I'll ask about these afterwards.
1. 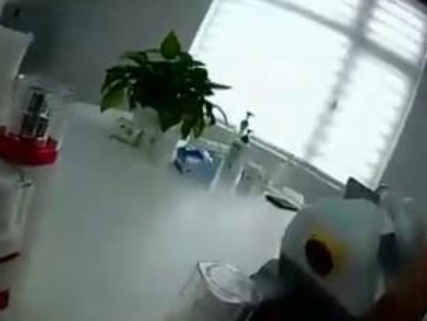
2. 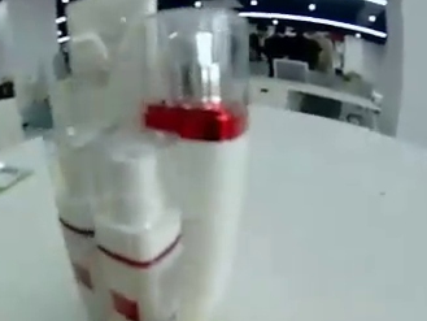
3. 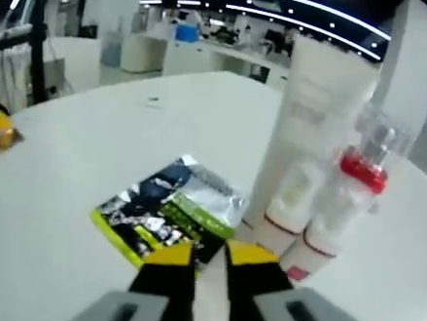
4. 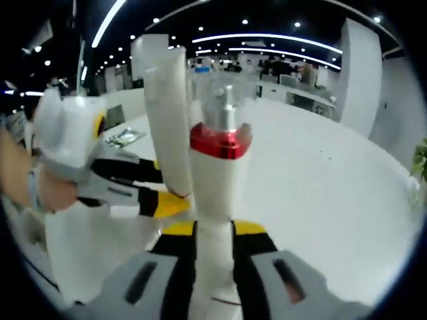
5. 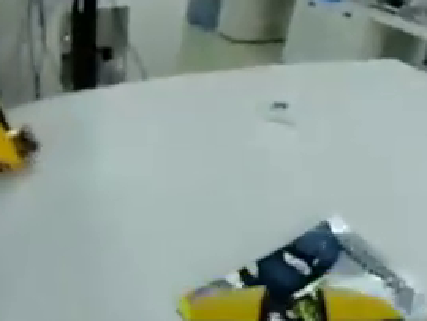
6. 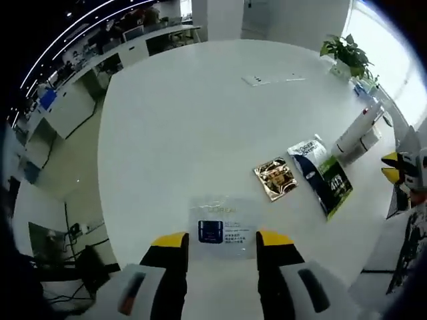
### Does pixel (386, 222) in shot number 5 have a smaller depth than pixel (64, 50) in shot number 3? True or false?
True.

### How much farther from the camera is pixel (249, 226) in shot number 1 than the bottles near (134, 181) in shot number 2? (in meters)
0.605m.

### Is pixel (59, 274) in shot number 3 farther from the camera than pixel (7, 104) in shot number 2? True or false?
False.

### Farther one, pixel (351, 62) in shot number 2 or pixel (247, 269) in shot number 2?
Pixel (351, 62) in shot number 2.

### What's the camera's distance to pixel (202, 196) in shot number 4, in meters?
0.111m.

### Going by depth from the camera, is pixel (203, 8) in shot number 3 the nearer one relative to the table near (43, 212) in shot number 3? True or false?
False.

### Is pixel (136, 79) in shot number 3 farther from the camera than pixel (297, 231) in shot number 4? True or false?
True.

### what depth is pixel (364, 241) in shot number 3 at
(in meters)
0.218m.

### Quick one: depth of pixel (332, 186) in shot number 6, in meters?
0.209m.

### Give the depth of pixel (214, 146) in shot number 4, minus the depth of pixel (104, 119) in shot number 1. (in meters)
-1.100m.

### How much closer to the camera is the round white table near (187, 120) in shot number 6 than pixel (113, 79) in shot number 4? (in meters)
2.767m.

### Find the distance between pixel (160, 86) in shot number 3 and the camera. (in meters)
0.558m.

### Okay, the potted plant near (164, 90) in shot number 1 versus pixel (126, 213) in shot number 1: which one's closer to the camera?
Pixel (126, 213) in shot number 1.

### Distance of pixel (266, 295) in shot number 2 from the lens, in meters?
0.175m.

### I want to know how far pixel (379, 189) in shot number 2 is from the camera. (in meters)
0.371m.

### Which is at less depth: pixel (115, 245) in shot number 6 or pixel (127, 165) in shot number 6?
Pixel (115, 245) in shot number 6.

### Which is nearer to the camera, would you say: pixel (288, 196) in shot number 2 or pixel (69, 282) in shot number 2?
Pixel (69, 282) in shot number 2.

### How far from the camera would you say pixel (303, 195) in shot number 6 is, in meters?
0.209m.

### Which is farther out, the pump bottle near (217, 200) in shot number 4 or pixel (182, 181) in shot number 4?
Pixel (182, 181) in shot number 4.

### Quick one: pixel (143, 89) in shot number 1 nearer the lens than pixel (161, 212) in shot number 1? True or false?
False.

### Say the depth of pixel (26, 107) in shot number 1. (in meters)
0.159m.

